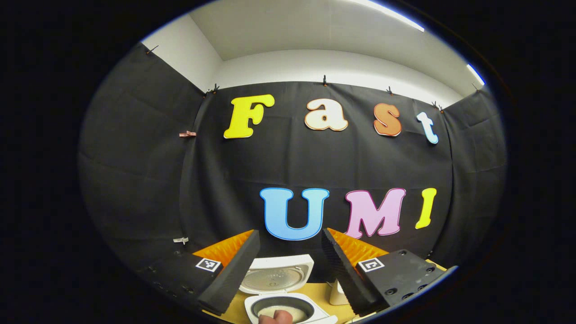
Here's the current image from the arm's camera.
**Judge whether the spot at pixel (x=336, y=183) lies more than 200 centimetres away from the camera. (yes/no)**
No.

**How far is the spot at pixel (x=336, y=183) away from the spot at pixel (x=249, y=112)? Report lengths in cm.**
67.1

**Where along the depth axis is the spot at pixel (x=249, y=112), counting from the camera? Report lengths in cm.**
79.6

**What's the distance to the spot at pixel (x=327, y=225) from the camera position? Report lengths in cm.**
62.9

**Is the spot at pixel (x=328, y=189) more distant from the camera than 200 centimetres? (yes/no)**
No.

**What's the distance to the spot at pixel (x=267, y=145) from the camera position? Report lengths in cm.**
74.3

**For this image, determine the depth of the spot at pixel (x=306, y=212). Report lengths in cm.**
65.8

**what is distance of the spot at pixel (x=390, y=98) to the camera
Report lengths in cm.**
70.8

